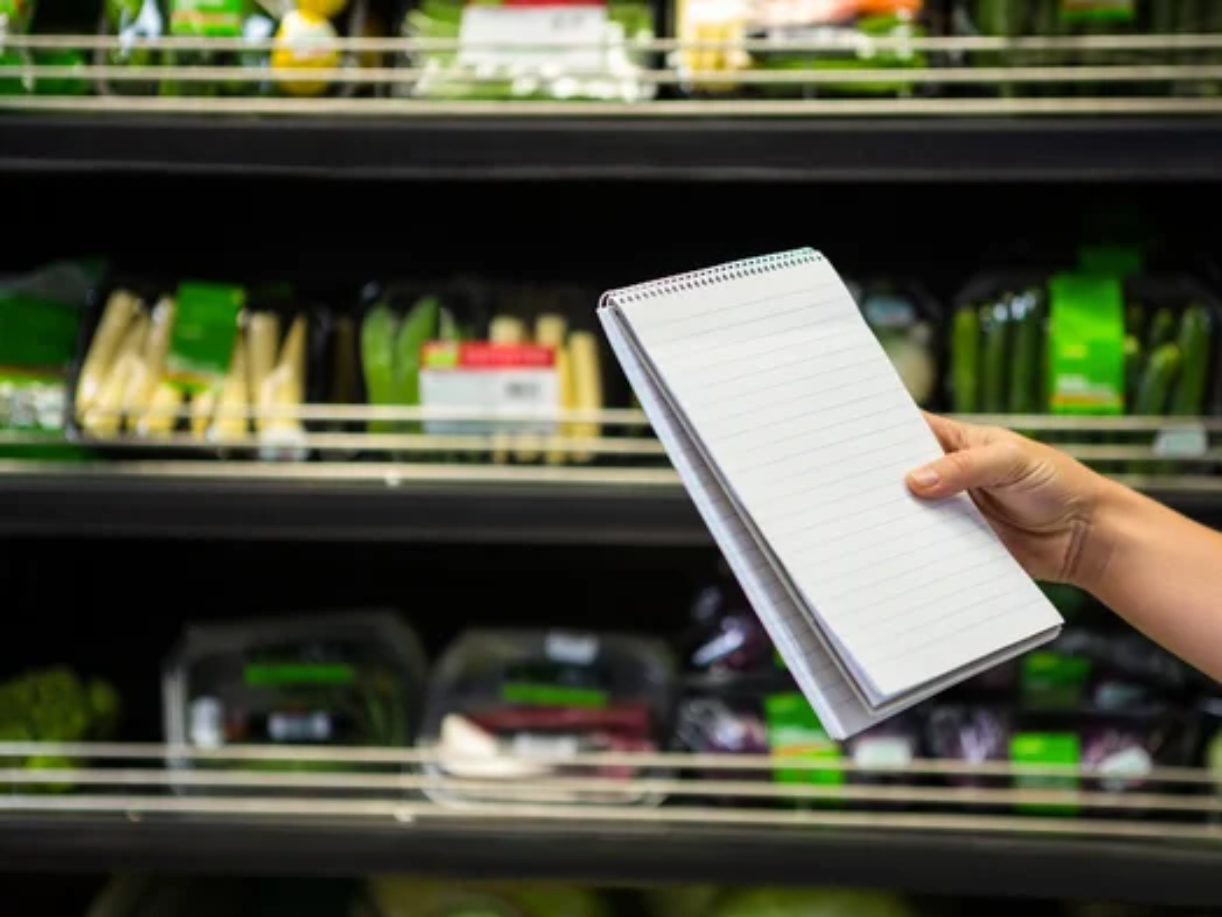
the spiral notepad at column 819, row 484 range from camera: 0.989 m
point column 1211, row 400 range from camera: 1.421 m
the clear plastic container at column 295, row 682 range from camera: 1.514 m
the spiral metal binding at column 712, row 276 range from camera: 1.004 m
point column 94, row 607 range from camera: 1.663 m
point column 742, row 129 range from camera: 1.345 m
